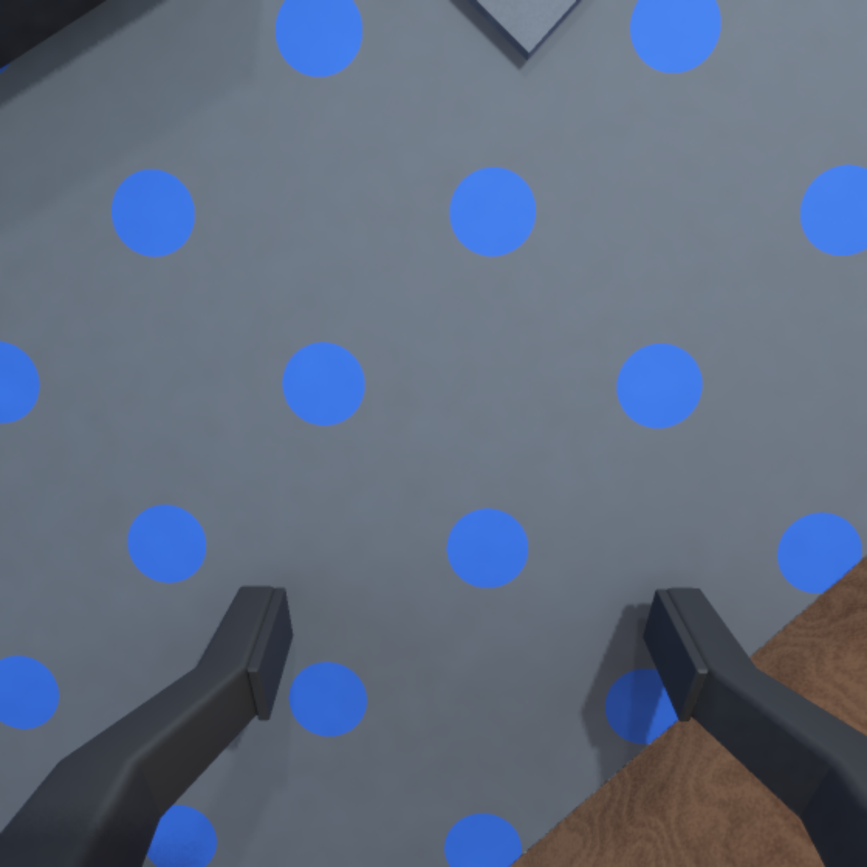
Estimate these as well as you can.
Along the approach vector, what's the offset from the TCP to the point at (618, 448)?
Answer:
That'd be 0.8 in.
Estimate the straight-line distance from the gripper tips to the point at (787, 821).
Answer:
11.8 in from the fingertips.
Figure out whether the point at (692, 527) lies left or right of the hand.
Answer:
For the point at (692, 527), it's right.
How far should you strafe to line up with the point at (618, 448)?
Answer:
My estimate is 1.5 in to the right.
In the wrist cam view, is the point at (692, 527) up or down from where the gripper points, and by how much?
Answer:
Moving 0.7 in up aligns it.
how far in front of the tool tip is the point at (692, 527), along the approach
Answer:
I'd say 0.5 in.
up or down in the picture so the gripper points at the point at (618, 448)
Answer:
That's a move up.
